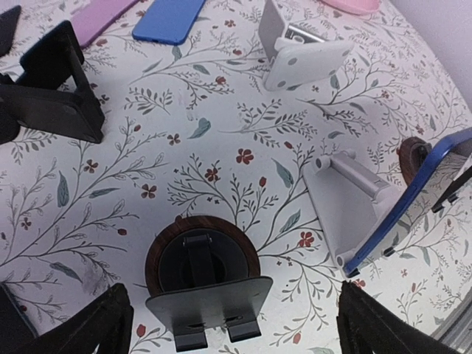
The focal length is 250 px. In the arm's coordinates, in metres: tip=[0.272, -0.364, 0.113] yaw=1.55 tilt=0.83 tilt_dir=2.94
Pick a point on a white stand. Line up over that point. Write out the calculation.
White stand: pixel (346, 200)
Spot straight below the gripper: (225, 294)
Error right in the image ≈ 0.136 m
Error up in the image ≈ 0.075 m
Image right, in the arm's axes = (cos(yaw), sin(yaw)) = (cos(1.55), sin(1.55)) = (0.021, 1.000)
Image up, in the arm's axes = (-sin(yaw), cos(yaw)) = (-1.000, 0.021)
Move = error right × image right + error up × image up = 0.136 × (0.021, 1.000) + 0.075 × (-1.000, 0.021) = (-0.072, 0.138) m
Goal = tip + move = (0.272, -0.364) + (-0.072, 0.138) = (0.200, -0.226) m
Length of the move = √((-0.072)² + 0.138²) = 0.156 m
Lined up before moving (within 0.02 m)? 0.156 ≥ 0.02, so no
